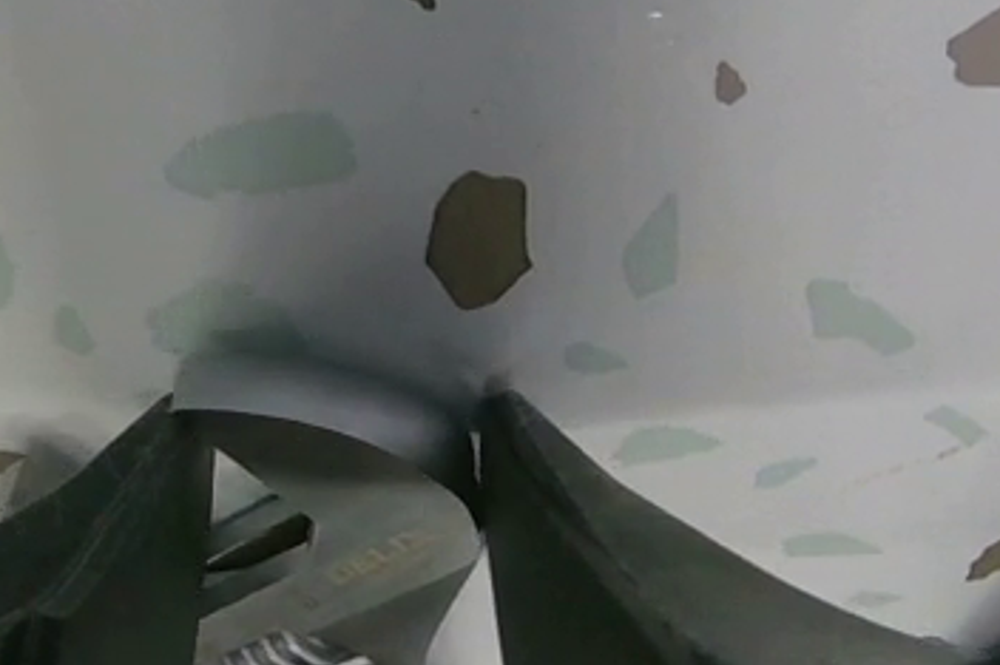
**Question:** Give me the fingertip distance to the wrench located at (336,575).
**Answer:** 2.4 centimeters

